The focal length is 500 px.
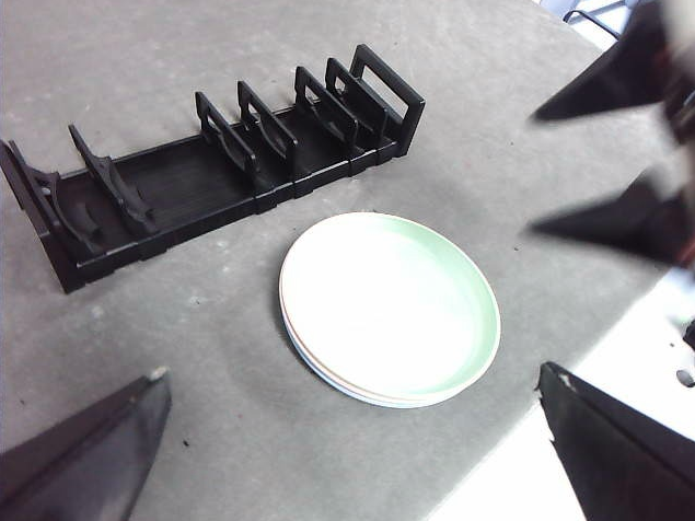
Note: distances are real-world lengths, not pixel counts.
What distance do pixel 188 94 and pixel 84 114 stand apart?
0.118 metres

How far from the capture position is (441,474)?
1.312 ft

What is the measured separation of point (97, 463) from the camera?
9.4 cm

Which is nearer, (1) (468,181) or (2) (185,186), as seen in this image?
(2) (185,186)

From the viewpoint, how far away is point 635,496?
8.5cm

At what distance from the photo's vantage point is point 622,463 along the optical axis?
0.088m

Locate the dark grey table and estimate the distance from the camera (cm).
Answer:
[217, 359], 42.0 cm

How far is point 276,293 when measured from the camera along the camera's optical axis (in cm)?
46.8

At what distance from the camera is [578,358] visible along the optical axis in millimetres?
492

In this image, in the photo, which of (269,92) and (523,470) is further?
(269,92)

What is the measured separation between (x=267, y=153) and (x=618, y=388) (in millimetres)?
436

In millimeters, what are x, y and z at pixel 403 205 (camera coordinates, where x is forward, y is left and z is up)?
(569, -64, 64)

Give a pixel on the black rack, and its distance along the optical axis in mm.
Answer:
(217,161), 544 mm

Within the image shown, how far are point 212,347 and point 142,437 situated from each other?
1.073ft

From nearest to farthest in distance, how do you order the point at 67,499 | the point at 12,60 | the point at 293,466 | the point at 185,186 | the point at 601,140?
the point at 67,499 → the point at 293,466 → the point at 185,186 → the point at 12,60 → the point at 601,140

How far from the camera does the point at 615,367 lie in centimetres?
49.5

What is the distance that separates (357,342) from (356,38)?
51.6cm

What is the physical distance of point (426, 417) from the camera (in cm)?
42.5

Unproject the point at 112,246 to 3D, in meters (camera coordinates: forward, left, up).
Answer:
(0.450, 0.210, 0.012)

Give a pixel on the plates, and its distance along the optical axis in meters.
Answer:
[390, 308], 0.478 meters
